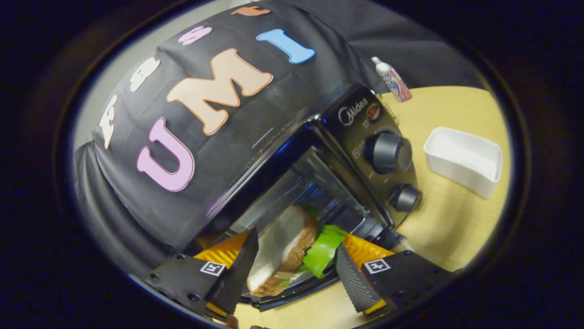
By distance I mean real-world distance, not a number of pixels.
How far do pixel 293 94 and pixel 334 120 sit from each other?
1.892ft

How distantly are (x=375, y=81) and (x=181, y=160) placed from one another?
112.8cm

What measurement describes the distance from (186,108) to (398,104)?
2.528 feet

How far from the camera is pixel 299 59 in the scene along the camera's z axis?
49.9cm

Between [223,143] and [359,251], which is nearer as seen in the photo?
[359,251]

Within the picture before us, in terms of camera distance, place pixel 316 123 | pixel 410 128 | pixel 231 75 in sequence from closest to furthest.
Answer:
pixel 316 123 → pixel 410 128 → pixel 231 75

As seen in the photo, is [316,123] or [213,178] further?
[213,178]

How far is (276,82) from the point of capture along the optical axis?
0.506 m

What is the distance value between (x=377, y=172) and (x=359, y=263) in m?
0.072

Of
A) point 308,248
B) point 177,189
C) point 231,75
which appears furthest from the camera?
point 177,189

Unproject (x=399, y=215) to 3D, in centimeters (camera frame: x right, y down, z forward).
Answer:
(11.2, 5.5, 12.5)

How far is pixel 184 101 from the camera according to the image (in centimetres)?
39.5

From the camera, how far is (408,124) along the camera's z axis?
0.932 ft

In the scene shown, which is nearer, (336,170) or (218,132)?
(336,170)

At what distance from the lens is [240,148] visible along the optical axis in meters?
0.538

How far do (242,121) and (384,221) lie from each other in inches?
21.74

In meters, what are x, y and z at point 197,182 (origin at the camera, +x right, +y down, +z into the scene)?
(-0.402, 0.057, 0.521)

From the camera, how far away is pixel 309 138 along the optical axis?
75 millimetres

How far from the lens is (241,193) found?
73 mm

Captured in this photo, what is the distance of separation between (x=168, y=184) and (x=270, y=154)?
0.690 m

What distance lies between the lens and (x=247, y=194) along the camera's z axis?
2.94 inches

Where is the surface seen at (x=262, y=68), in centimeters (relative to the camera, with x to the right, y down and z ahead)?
(-13.7, -48.3, 46.6)

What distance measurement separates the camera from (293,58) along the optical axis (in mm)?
491
